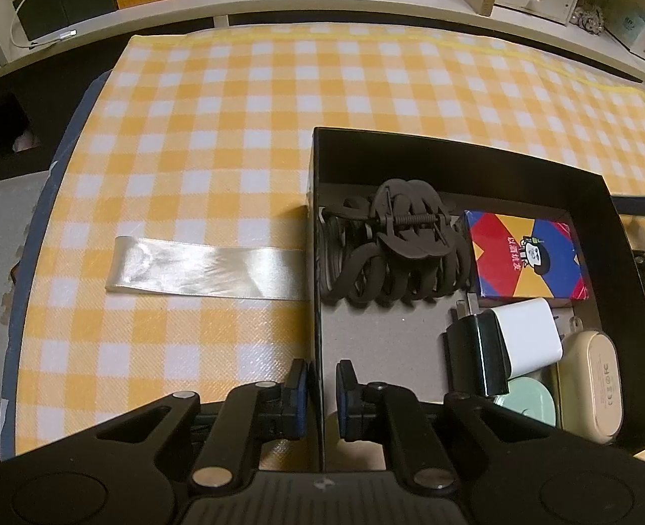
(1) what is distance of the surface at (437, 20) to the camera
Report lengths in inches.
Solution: 15.7 inches
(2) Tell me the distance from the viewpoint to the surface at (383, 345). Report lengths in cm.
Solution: 20.0 centimetres
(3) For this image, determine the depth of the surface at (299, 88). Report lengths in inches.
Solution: 11.1 inches
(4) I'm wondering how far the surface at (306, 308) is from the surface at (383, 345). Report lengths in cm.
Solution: 4.7 centimetres
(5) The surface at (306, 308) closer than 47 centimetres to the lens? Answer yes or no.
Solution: yes
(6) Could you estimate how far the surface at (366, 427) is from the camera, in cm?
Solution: 9.8 centimetres
